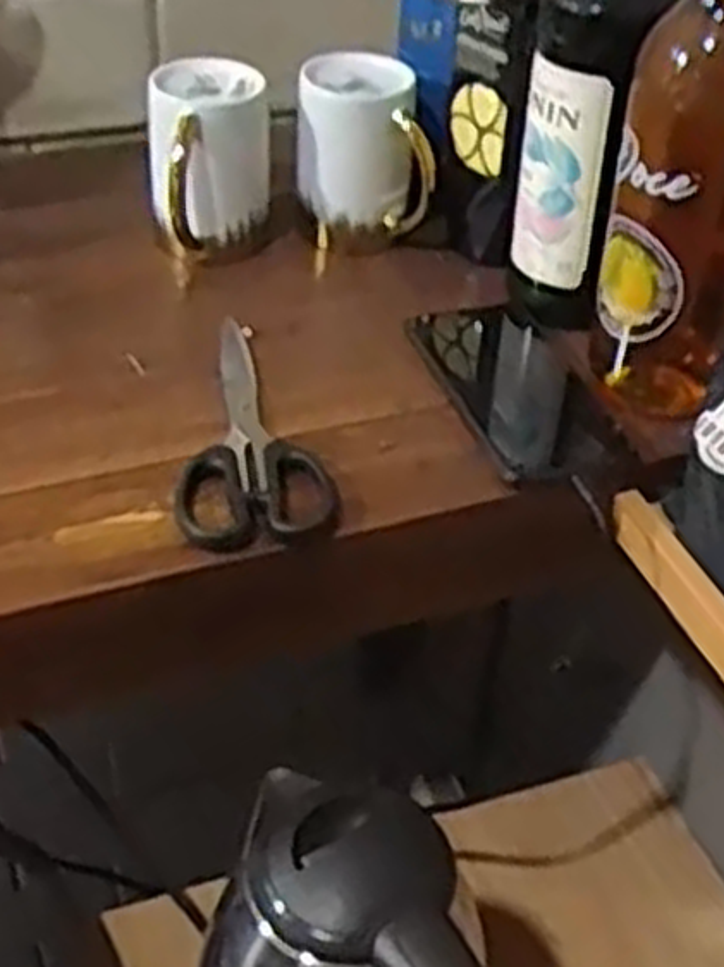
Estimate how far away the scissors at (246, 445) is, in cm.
66.7
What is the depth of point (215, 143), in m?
0.76
